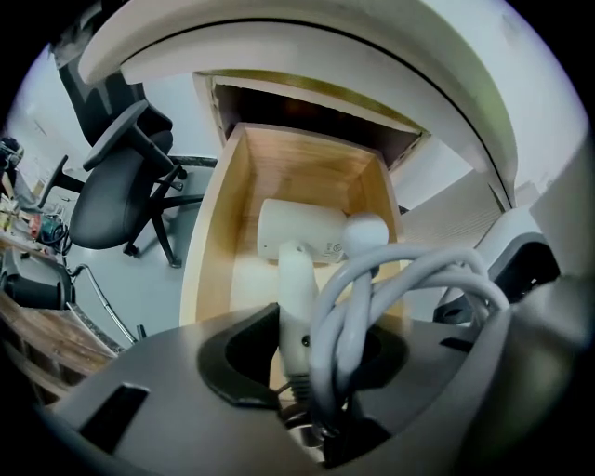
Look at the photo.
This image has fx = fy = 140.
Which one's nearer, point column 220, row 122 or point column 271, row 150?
point column 220, row 122
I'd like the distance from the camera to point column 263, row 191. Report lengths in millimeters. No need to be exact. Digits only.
239
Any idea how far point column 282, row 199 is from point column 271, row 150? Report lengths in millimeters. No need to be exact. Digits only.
84
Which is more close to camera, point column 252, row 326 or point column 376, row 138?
point column 252, row 326
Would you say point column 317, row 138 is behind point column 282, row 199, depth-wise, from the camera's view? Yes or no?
no
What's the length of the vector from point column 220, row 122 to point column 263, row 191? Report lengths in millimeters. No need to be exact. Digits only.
129
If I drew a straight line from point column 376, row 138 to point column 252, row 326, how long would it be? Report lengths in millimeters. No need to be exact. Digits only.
270
